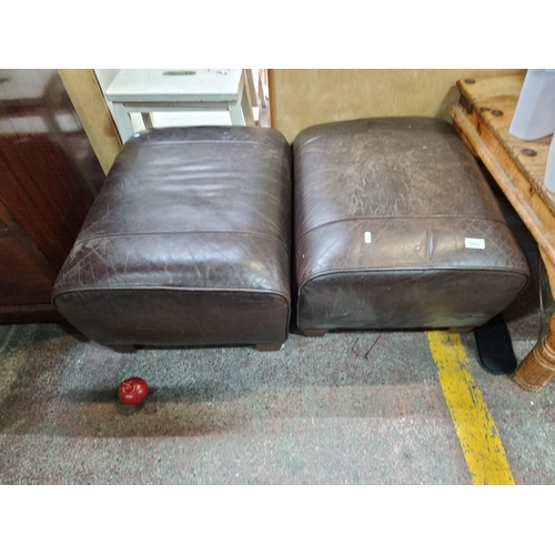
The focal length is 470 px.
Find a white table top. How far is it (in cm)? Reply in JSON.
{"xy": [175, 86], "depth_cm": 138.0}
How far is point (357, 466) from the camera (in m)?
1.166
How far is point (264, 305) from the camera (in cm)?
110.2
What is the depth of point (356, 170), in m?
1.257
